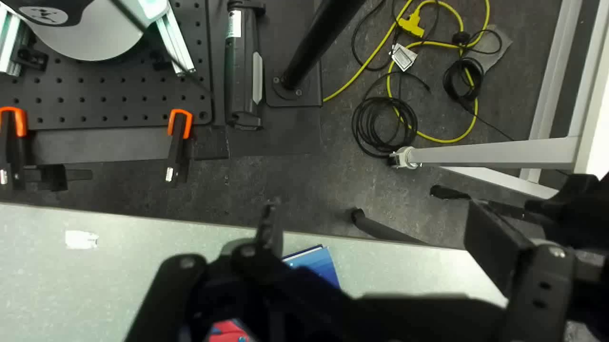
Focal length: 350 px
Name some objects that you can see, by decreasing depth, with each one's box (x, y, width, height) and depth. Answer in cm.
- coiled black cable: [442, 57, 42, 50]; 144.2 cm
- coiled black cable: [352, 71, 78, 87]; 137.7 cm
- black orange clamp: [165, 109, 28, 77]; 47.9 cm
- black perforated metal plate: [0, 0, 223, 130]; 47.9 cm
- black orange clamp: [0, 107, 92, 84]; 43.3 cm
- black metal pole: [281, 0, 84, 90]; 30.7 cm

